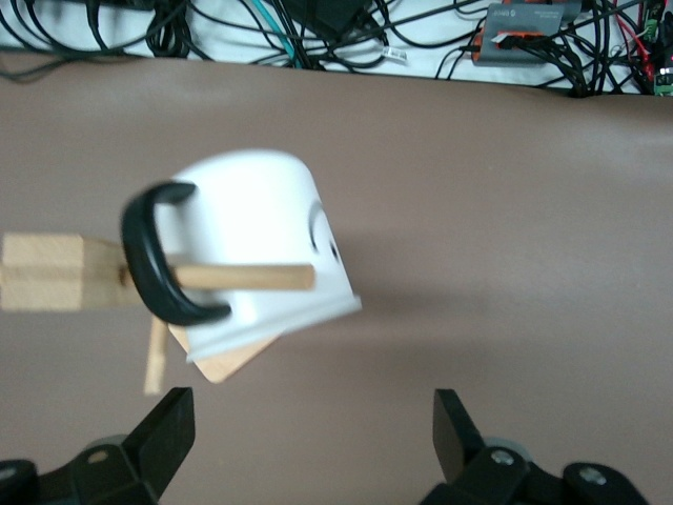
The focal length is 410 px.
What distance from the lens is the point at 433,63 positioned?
515mm

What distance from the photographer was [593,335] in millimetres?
500

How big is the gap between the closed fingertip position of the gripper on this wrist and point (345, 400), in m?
0.322

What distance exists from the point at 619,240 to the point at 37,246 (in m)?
0.593

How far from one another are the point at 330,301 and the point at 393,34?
441 millimetres

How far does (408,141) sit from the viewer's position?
1.645 ft

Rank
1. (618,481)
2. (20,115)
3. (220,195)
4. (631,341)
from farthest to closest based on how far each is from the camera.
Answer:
1. (631,341)
2. (20,115)
3. (220,195)
4. (618,481)

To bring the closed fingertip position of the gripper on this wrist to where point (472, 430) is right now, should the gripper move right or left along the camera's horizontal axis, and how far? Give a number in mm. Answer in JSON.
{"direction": "right", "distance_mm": 49}

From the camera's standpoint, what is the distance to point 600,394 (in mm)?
494

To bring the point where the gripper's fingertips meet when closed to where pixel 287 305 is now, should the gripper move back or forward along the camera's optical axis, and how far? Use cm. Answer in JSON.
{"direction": "forward", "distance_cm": 2.3}

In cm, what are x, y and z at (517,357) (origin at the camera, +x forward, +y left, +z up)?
(49.0, -21.5, -12.1)

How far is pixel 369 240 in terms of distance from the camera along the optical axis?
1.597 feet

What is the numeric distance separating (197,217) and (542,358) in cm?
45.9

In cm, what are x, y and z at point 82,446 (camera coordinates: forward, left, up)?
(44.2, 28.2, -20.8)

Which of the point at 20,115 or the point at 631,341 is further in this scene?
the point at 631,341

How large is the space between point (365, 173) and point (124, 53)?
1.043 feet

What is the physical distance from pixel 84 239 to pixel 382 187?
388 mm

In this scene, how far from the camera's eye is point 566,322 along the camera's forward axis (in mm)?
498

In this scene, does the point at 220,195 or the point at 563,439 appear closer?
the point at 220,195

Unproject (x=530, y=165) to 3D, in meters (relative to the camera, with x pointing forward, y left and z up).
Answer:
(0.512, -0.241, 0.115)

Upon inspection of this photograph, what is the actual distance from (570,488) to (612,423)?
0.509 m

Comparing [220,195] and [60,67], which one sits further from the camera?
[60,67]

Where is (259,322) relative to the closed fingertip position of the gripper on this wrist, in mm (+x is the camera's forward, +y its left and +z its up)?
(18, 26, 33)

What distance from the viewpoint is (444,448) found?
135 mm

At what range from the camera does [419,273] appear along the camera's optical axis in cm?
48.8

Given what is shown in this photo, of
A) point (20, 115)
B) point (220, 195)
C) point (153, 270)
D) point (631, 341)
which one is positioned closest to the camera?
point (153, 270)

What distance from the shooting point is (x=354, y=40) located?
1.635 feet
